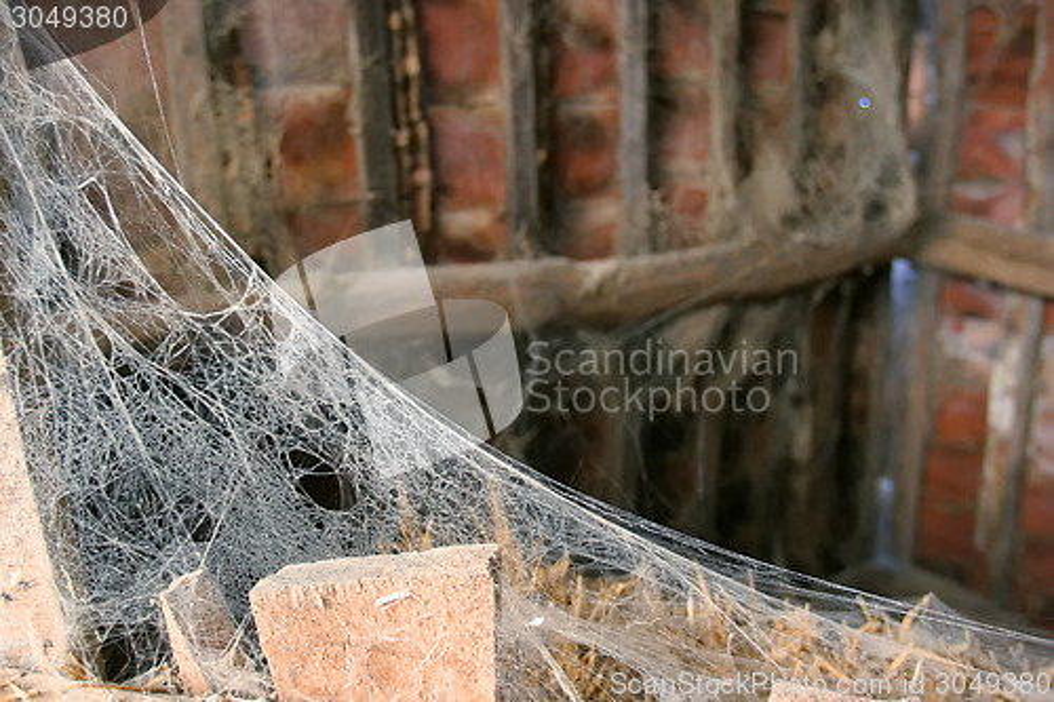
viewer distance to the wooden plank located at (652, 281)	4.144 m.
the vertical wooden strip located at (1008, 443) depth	4.566 m.
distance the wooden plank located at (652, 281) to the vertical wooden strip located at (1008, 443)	1.293 m.
